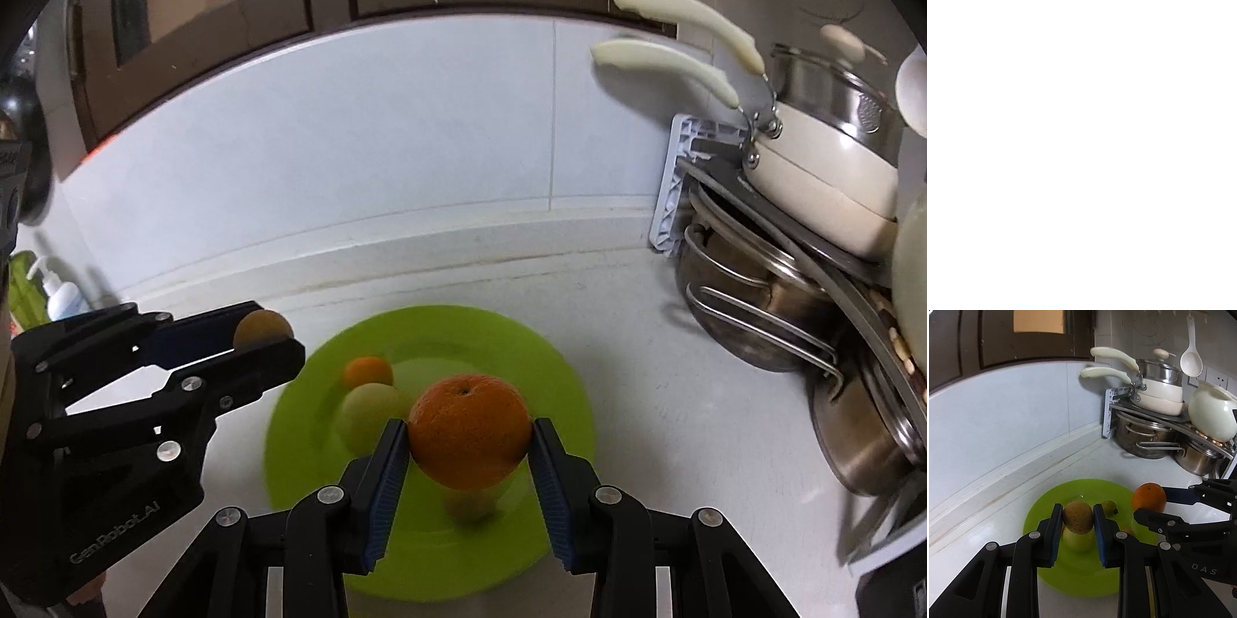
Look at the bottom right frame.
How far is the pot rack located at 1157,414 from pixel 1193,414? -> ~10 centimeters.
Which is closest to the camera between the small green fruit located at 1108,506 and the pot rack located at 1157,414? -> The small green fruit.
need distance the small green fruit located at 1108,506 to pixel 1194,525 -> ~17 centimeters.
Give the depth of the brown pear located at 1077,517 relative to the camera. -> ~10 centimeters.
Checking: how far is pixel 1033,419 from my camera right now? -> ~28 centimeters.
